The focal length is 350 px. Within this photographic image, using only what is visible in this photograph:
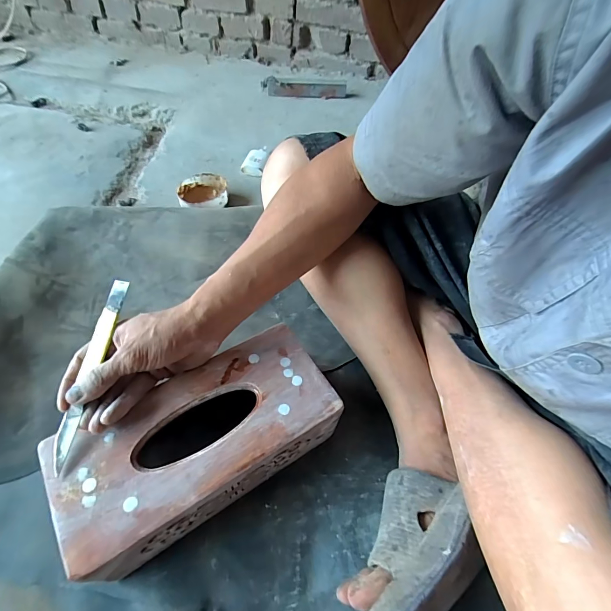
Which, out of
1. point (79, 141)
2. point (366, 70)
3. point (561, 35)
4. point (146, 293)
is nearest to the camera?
point (561, 35)

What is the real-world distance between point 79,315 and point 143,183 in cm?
35.8

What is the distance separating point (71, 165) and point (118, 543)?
778mm

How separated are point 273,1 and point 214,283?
104.5cm

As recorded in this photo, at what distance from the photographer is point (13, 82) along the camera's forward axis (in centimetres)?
100.2

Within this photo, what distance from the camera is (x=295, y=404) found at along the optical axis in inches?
13.97

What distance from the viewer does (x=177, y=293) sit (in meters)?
0.543

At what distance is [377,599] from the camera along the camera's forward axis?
27.5 centimetres

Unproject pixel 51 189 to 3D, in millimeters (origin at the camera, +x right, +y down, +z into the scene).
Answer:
(-517, -236, 711)

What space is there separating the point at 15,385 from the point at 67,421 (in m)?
0.197

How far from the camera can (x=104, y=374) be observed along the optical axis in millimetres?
310

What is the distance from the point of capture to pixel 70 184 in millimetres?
727

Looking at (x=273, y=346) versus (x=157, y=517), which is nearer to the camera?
(x=157, y=517)

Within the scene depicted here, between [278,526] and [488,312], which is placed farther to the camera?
[278,526]

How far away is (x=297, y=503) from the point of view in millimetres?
382

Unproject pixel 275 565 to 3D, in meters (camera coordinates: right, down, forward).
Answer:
(-0.030, 0.260, 0.348)

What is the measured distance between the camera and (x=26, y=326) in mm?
476

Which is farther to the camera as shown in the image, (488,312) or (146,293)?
(146,293)

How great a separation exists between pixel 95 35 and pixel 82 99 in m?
0.435

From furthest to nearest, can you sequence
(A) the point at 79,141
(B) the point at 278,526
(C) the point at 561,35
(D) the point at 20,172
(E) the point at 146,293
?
1. (A) the point at 79,141
2. (D) the point at 20,172
3. (E) the point at 146,293
4. (B) the point at 278,526
5. (C) the point at 561,35

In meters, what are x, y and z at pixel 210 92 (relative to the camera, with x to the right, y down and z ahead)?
(-0.267, -0.600, 0.983)

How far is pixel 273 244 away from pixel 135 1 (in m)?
1.275

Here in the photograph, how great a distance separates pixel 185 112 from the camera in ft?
2.985
